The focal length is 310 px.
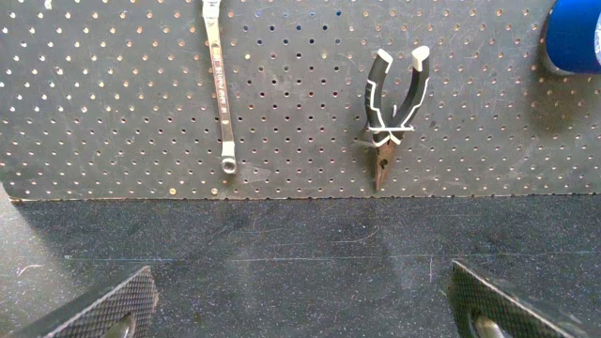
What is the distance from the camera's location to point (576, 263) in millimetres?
291

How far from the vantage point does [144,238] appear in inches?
12.72

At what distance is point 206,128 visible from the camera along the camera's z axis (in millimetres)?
340

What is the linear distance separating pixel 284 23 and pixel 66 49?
219mm

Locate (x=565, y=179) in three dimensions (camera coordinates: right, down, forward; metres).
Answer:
(0.332, 0.012, 0.369)

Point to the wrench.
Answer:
(218, 89)

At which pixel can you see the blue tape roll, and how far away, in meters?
(575, 38), 0.275 meters

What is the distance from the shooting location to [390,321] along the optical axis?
24.1cm

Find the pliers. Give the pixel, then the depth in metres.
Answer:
(390, 113), 0.334 metres

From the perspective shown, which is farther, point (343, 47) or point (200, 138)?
point (200, 138)

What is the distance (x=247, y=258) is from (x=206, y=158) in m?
0.129

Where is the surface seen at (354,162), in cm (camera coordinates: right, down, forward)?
(7.1, -0.8, 36.0)

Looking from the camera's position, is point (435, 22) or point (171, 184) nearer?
point (435, 22)

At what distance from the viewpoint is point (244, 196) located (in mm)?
380

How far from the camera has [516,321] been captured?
0.064m

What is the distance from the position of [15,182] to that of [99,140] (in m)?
0.131

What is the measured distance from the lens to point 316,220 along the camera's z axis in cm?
34.8

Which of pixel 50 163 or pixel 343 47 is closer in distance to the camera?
pixel 343 47

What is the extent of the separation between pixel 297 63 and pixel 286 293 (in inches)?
8.69

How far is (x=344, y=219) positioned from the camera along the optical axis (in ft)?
1.145
